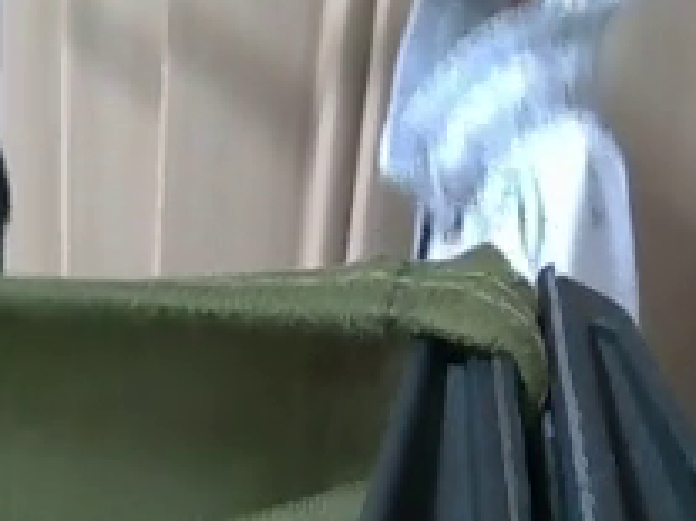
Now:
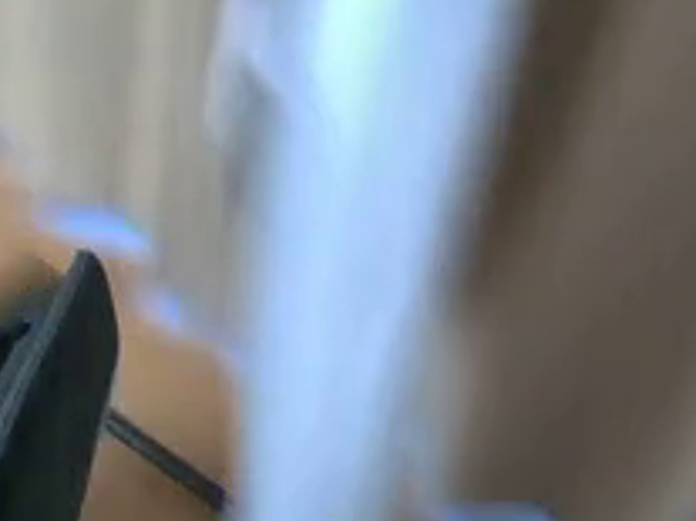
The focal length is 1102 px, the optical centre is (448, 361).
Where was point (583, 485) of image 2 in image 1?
out of view
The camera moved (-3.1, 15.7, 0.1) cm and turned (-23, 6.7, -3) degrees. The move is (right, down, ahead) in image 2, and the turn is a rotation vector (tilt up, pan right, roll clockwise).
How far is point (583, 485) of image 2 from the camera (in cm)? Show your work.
Same point in image 1: out of view, so can't triangulate
Depth by eye ≈ 108.1 cm
